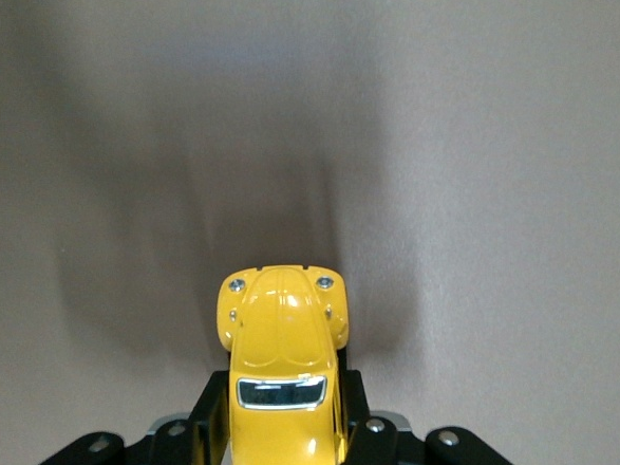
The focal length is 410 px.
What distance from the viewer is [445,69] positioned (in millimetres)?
146

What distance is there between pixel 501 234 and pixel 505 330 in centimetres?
3.8

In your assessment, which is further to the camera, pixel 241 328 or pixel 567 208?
pixel 567 208

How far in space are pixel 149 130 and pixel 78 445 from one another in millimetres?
103

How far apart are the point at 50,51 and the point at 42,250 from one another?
0.240 feet

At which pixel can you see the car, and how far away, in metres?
(283, 392), 0.117 metres

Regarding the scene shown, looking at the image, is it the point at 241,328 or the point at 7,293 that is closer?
the point at 241,328

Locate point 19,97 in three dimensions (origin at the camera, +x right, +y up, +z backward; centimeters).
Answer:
(-10.6, 4.9, -14.9)

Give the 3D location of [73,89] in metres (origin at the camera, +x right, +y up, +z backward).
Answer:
(-0.086, 0.052, -0.149)

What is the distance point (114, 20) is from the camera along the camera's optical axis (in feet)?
0.479

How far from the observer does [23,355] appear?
161 millimetres

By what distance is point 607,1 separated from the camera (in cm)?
14.2

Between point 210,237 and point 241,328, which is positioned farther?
point 210,237

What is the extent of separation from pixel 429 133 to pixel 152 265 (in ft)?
0.376

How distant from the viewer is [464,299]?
155 millimetres

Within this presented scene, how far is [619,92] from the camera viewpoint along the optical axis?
5.72 inches

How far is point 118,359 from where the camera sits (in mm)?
161

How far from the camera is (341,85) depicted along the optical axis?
0.147 metres
